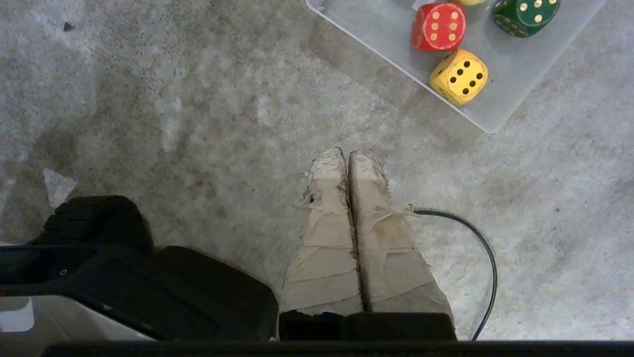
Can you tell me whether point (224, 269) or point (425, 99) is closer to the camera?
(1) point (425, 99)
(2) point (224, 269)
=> 1
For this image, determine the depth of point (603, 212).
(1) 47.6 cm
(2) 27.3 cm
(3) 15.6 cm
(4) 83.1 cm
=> 1
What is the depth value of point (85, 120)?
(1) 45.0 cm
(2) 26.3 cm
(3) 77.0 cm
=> 1
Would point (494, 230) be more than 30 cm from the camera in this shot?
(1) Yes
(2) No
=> 1
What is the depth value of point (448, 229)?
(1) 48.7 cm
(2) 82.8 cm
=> 1
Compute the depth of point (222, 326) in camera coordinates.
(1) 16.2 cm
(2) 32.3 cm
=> 2
